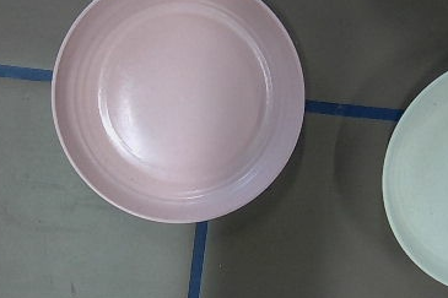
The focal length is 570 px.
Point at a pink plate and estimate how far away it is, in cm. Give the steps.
Location: (179, 80)
Opposite edges: (52, 95), (303, 95)
Size in pixels = 303 - 52 = 251 px
True size ≈ 20.3 cm
Distance from the camera = focal length * true size / size in pixels = 570 * 20.3 / 251 = 46.1 cm
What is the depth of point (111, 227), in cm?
49.3
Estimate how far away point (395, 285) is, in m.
0.50
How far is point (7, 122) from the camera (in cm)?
47.9
